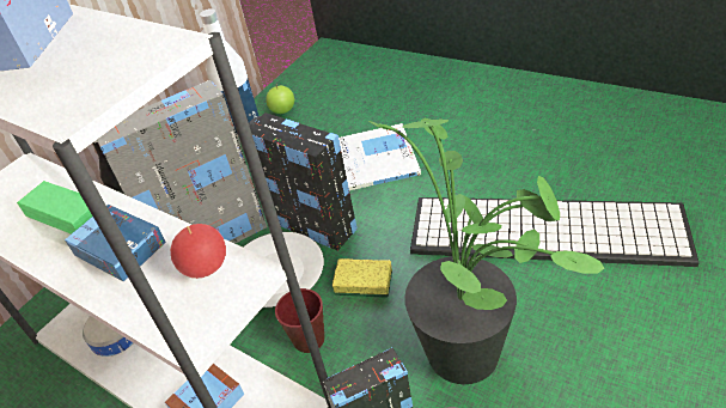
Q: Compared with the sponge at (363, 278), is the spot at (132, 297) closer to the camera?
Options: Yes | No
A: Yes
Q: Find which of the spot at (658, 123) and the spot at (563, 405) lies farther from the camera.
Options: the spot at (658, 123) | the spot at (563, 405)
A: the spot at (658, 123)
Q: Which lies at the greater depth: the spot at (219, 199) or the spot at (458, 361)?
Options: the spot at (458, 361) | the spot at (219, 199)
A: the spot at (219, 199)
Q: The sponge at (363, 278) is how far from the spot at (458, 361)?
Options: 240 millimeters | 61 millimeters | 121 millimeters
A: 240 millimeters
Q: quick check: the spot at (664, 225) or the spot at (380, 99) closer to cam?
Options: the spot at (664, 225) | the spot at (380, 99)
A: the spot at (664, 225)
